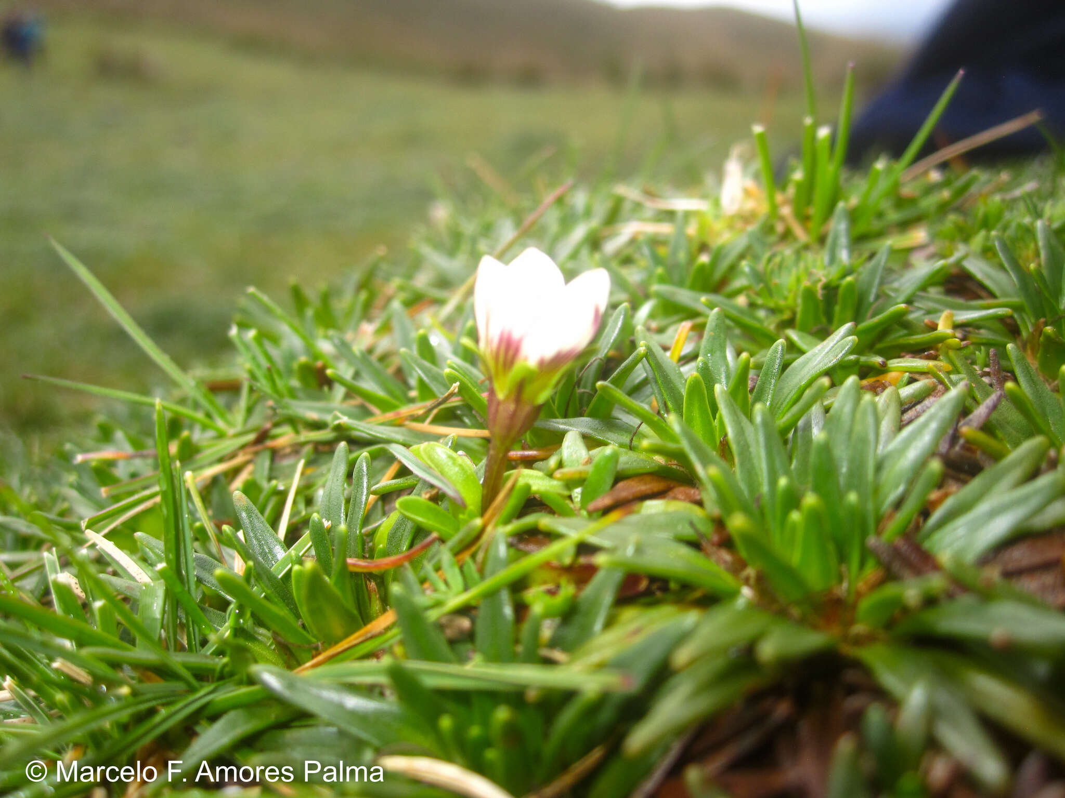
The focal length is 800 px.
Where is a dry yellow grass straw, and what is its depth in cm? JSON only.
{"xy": [972, 143], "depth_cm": 15.6}
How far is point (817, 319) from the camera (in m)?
0.11
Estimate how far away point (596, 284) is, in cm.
8.8
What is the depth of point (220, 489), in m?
0.12
